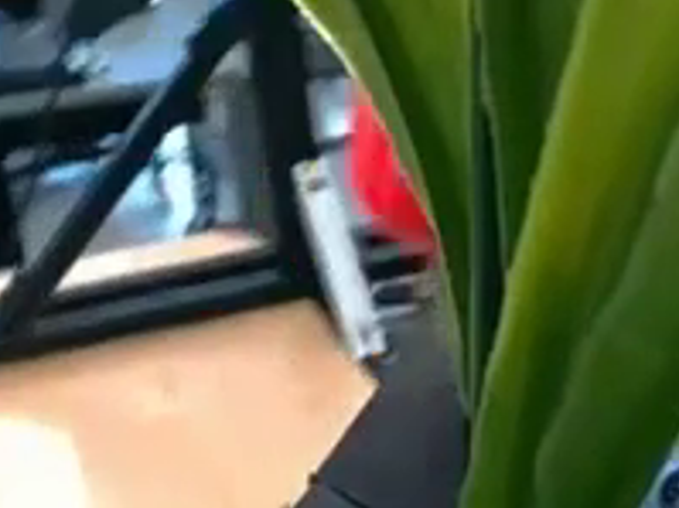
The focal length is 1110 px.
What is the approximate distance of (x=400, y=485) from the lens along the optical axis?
0.238 feet

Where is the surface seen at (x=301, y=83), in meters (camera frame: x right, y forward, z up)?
(-0.027, 0.805, 0.125)

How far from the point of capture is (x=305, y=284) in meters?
0.863

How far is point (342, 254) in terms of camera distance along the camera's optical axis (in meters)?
0.816

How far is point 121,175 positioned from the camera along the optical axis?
2.555 feet

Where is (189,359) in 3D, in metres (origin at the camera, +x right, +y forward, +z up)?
(-0.110, 0.827, -0.078)

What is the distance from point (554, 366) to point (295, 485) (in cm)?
60.1

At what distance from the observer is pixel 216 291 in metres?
0.888

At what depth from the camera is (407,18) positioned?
80 millimetres

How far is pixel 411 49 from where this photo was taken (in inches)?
3.15

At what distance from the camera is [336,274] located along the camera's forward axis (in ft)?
2.654

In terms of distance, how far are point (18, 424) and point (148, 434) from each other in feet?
0.327

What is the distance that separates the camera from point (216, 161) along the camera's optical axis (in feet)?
2.874

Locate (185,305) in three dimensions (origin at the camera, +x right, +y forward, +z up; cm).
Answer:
(-12.0, 87.7, -3.9)
